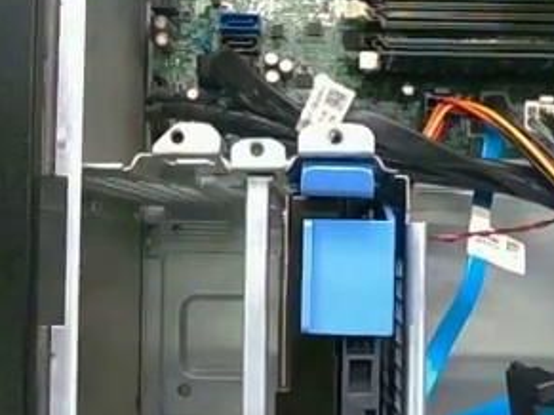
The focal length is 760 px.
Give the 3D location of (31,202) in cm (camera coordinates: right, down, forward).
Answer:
(-5.1, -0.1, 16.1)

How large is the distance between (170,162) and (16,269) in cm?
4.5

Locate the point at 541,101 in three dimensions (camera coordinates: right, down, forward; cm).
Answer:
(10.2, -4.1, 28.7)

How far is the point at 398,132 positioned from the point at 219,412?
0.152 metres

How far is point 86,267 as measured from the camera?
247 mm

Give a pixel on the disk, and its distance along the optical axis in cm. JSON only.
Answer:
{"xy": [341, 400], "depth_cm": 17.5}

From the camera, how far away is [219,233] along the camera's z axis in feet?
1.079

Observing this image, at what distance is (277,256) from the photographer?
0.180 metres

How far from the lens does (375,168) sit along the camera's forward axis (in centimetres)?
17.3

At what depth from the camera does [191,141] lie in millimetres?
174

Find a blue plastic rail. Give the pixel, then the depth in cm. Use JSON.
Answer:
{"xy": [343, 273], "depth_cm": 17.1}

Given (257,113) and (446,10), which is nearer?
(257,113)

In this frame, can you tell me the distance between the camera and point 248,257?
0.176m

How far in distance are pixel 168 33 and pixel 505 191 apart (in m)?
0.150

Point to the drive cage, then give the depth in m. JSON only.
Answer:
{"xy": [210, 391], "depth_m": 0.325}

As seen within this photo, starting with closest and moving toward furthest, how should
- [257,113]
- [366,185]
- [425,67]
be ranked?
[366,185], [257,113], [425,67]

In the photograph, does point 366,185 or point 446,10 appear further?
point 446,10

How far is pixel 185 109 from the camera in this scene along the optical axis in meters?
0.274

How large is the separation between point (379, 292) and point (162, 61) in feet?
0.597

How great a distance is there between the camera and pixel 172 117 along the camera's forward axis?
28.2 centimetres
